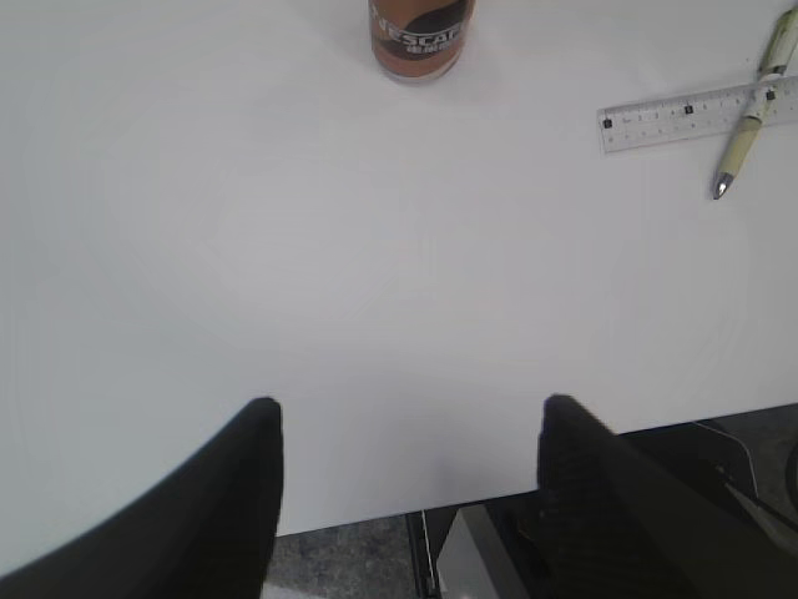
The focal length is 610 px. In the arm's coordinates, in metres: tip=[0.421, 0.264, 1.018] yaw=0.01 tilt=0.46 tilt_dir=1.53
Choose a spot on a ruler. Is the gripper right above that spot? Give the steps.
Ruler: at (711, 112)
Where the gripper would land: (394, 367)
Offset right in the image ≈ 0.199 m
Offset up in the image ≈ 0.161 m
Image right, in the arm's axes = (cos(yaw), sin(yaw)) = (cos(0.01), sin(0.01)) = (1.000, 0.010)
Image up, in the arm's axes = (-sin(yaw), cos(yaw)) = (-0.010, 1.000)
Move = offset right × image right + offset up × image up = 0.199 × (1.000, 0.010) + 0.161 × (-0.010, 1.000) = (0.197, 0.163) m
Goal = tip + move = (0.421, 0.264) + (0.197, 0.163) = (0.618, 0.427) m
Distance to move = √(0.197² + 0.163²) = 0.256 m
Lined up (within 0.02 m)? 0.256 ≥ 0.02, so no
